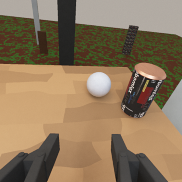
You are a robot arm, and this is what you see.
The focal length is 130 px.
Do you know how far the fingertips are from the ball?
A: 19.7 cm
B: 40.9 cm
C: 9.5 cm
A
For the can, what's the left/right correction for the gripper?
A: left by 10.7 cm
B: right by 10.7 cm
B
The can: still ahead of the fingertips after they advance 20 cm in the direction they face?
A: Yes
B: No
B
